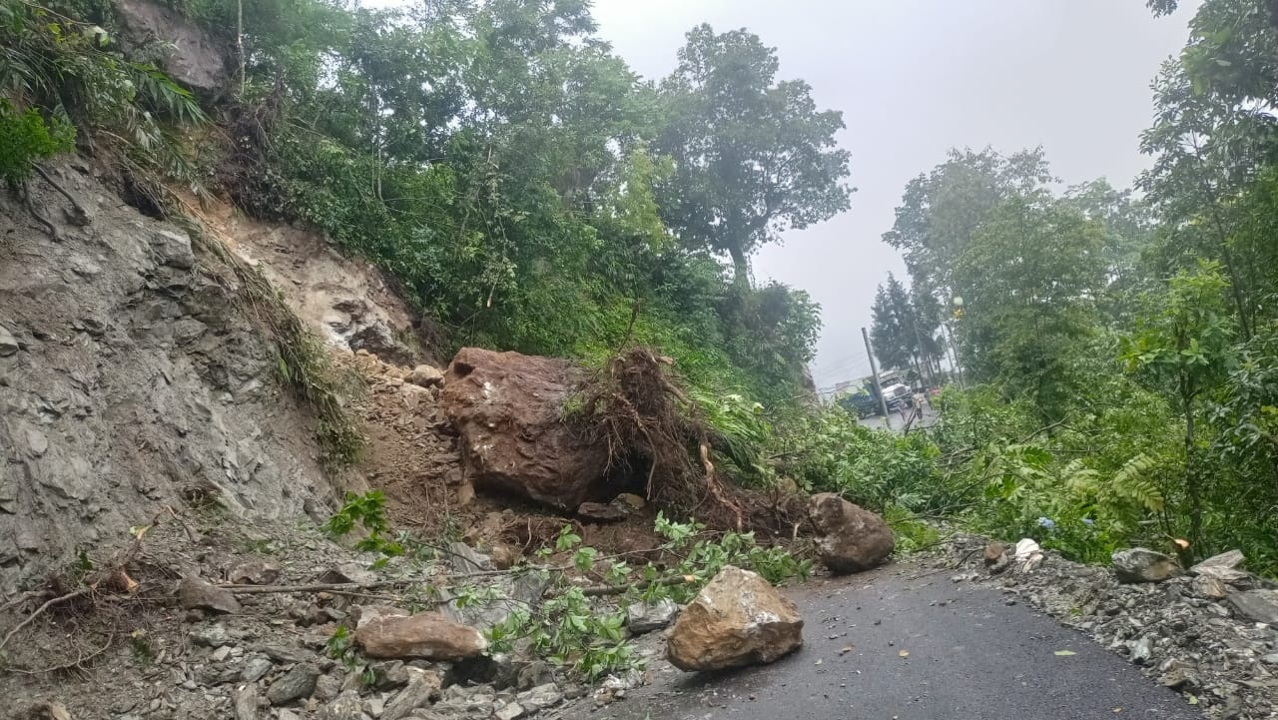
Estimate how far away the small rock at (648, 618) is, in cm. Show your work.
Edges: (625, 621), (679, 608)
Actual size ≈ 37.4 cm
Size in the image = √((679 − 625)² + (621 − 608)²) = 56 px
Focal length ≈ 700 px
Distance = focal length × actual size ÷ size in the image = 700 × 37.4 ÷ 56 = 467.5 cm
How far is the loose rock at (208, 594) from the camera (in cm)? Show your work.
Edges: (177, 597), (240, 605)
Actual size ≈ 34.0 cm
Size in the image = √((240 − 177)² + (605 − 597)²) = 64 px
Distance = focal length × actual size ÷ size in the image = 700 × 34.0 ÷ 64 = 371.9 cm
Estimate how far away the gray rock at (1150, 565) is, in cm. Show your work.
Edges: (1111, 565), (1179, 565)
Actual size ≈ 30.6 cm
Size in the image = 1179 − 1111 = 68 px
Distance = focal length × actual size ÷ size in the image = 700 × 30.6 ÷ 68 = 315.0 cm
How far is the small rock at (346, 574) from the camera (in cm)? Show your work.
Edges: (320, 577), (378, 578)
Actual size ≈ 35.7 cm
Size in the image = √((378 − 320)² + (578 − 577)²) = 58 px
Distance = focal length × actual size ÷ size in the image = 700 × 35.7 ÷ 58 = 430.9 cm
